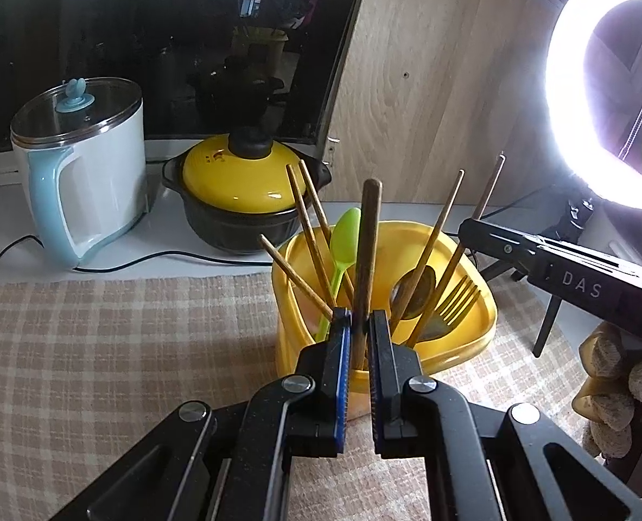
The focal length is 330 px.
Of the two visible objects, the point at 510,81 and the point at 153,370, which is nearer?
the point at 153,370

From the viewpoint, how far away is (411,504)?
227 millimetres

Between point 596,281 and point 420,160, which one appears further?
point 420,160

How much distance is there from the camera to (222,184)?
0.323m

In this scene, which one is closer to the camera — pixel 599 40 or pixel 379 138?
pixel 599 40

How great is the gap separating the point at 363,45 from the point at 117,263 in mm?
391

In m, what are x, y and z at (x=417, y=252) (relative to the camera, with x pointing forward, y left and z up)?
(0.267, -0.078, 0.006)

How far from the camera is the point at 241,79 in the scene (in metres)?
0.443

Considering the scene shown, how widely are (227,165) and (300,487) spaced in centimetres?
31.0

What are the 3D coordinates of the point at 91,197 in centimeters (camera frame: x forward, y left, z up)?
(27.9, 23.7, 5.9)

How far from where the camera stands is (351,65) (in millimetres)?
364

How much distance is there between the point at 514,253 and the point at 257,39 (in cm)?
44.3

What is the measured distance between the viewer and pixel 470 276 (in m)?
0.234

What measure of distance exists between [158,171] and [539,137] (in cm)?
69.6

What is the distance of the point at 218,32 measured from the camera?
0.376m

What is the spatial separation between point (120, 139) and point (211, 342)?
0.730 ft

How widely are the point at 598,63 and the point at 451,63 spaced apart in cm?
24.4

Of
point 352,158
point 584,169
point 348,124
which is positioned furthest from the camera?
point 352,158

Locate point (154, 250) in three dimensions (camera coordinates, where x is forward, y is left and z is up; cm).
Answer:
(35.8, 19.5, 0.9)

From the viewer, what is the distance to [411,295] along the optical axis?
272mm

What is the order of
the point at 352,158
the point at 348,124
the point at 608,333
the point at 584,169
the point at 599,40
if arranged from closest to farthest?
the point at 608,333 → the point at 599,40 → the point at 584,169 → the point at 348,124 → the point at 352,158

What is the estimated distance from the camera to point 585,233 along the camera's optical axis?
0.501m

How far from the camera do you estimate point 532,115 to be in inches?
19.30
